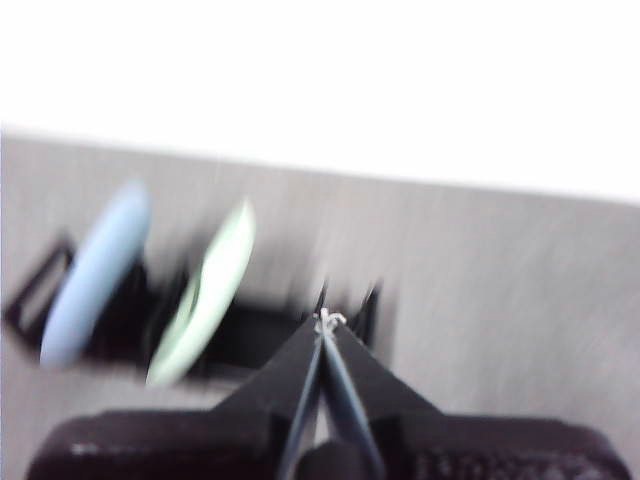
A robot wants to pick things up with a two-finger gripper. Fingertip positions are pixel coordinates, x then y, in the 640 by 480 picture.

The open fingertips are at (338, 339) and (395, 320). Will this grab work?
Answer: Yes

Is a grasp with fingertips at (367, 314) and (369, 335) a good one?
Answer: No

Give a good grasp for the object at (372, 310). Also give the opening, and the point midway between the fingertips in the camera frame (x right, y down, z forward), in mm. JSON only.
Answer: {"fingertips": [[353, 321], [384, 326]], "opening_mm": 35, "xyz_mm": [46, 96, 507]}

